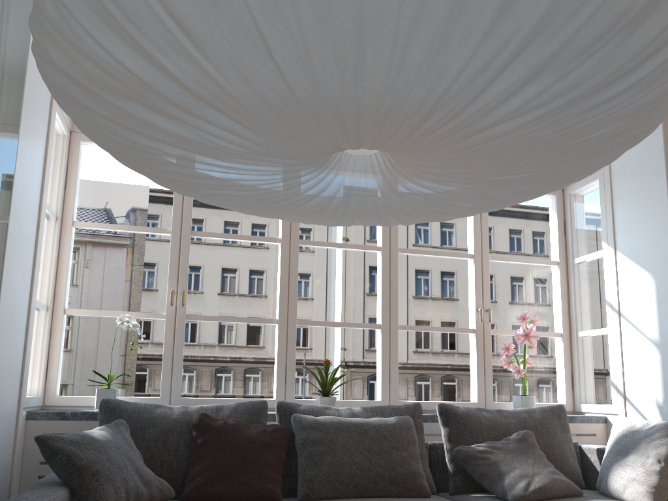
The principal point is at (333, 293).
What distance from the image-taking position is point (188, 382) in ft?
189

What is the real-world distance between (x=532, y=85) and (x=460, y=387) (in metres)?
52.3

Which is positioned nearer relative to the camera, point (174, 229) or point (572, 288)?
point (174, 229)

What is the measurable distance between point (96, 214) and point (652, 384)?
201ft

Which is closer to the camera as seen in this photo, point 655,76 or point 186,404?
point 655,76

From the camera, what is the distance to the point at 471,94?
1020 millimetres

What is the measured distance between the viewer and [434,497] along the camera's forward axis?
9.31 feet

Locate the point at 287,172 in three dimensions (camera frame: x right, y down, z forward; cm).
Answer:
(-11, -29, 138)

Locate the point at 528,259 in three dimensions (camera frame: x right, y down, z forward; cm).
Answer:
(141, -25, 420)

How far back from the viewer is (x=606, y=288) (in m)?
3.84

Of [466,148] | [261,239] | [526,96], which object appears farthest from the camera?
[261,239]

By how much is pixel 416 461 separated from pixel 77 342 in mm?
59791

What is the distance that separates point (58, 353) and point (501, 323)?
51087 mm

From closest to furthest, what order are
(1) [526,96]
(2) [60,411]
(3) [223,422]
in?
(1) [526,96], (3) [223,422], (2) [60,411]

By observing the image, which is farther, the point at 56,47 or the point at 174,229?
the point at 174,229

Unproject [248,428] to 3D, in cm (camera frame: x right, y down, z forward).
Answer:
(-41, 65, 281)

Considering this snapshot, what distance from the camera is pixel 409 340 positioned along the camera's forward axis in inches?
2105

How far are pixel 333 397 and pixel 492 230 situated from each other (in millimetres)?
52150

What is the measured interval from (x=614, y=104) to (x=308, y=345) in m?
56.6

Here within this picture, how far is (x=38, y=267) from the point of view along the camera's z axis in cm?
298

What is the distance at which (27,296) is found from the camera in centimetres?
282

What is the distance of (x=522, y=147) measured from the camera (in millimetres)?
1222

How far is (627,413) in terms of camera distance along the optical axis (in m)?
3.61
